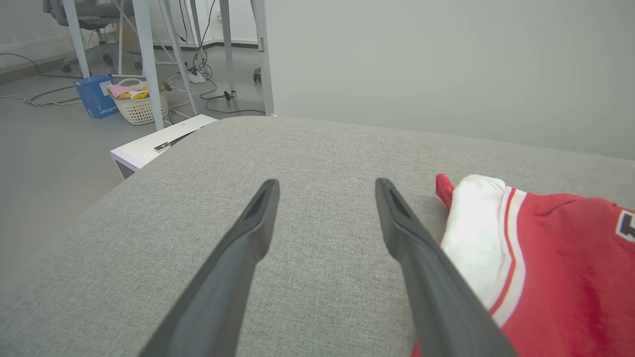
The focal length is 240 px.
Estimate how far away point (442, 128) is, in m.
0.62
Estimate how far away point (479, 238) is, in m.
0.17
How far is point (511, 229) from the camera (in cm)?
19.1
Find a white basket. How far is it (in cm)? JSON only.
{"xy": [135, 109], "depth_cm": 116.3}
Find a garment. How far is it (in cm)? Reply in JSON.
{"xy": [539, 249], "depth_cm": 18.0}
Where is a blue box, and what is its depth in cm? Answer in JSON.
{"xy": [91, 86], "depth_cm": 118.5}
